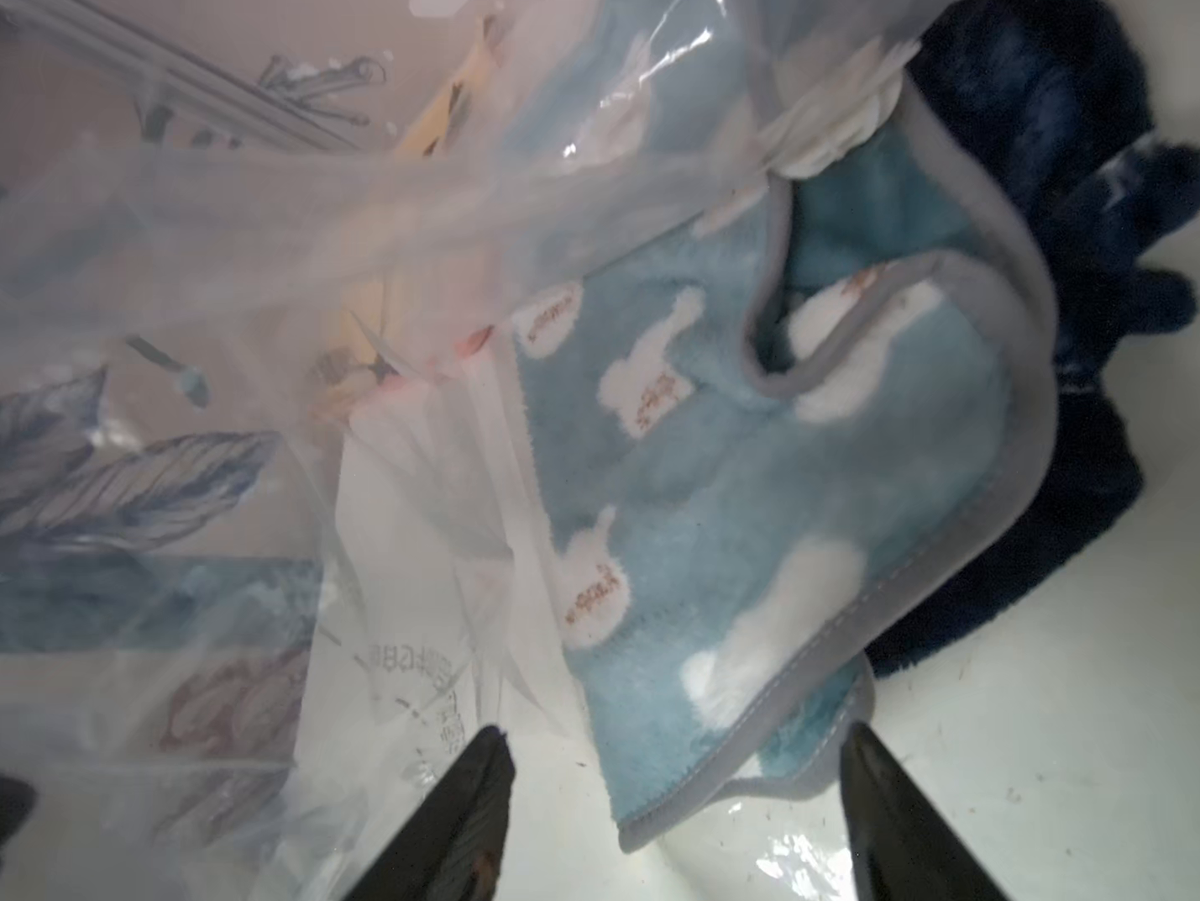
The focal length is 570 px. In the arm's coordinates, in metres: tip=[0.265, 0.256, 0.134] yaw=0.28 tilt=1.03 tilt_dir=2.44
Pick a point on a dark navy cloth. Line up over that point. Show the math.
Dark navy cloth: at (1034, 195)
Spot straight below the gripper: (928, 703)
Gap right in the picture ≈ 0.059 m
Gap up in the picture ≈ 0.128 m
Picture right, in the arm's axes = (cos(yaw), sin(yaw)) = (cos(0.28), sin(0.28)) = (0.961, 0.276)
Picture up, in the arm's axes = (-sin(yaw), cos(yaw)) = (-0.276, 0.961)
Move = gap right × picture right + gap up × picture up = 0.059 × (0.961, 0.276) + 0.128 × (-0.276, 0.961) = (0.021, 0.139) m
Target = tip + move = (0.265, 0.256) + (0.021, 0.139) = (0.286, 0.395) m
Length of the move = √(0.021² + 0.139²) = 0.141 m
Lined up before moving (within 0.02 m)? 0.141 ≥ 0.02, so no
